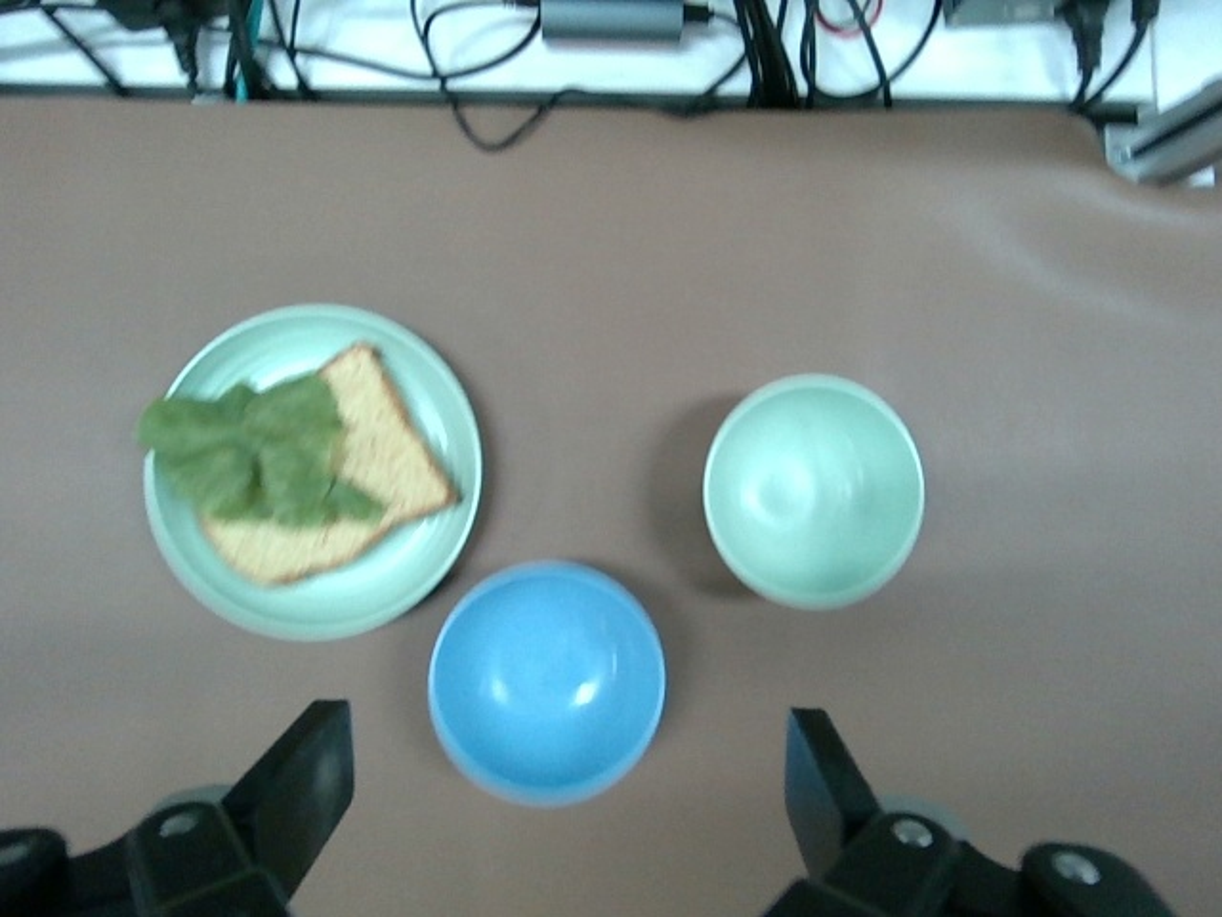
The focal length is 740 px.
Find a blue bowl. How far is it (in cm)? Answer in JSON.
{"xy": [548, 667], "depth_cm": 47.1}
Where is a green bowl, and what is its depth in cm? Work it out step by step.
Pixel: (812, 469)
Edges: (813, 375), (813, 608)
Span in the image = 608 − 375 = 233 px
Real span ≈ 13.8 cm
Distance from the camera = focal length × real span ÷ span in the image = 740 × 13.8 ÷ 233 = 43.8 cm
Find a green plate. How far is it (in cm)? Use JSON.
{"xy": [287, 342], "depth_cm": 46.1}
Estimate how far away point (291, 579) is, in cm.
44.8
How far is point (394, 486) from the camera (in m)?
0.451
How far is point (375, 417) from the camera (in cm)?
45.1
